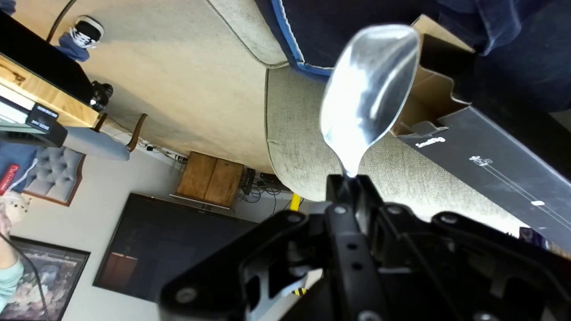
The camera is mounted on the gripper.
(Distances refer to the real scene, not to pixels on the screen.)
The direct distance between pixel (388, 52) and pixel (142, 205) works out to 3.48 meters.
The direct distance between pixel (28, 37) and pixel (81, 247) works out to 3.05 meters.
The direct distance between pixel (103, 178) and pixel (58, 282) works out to 0.96 meters.
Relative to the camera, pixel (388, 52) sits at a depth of 0.14 meters.
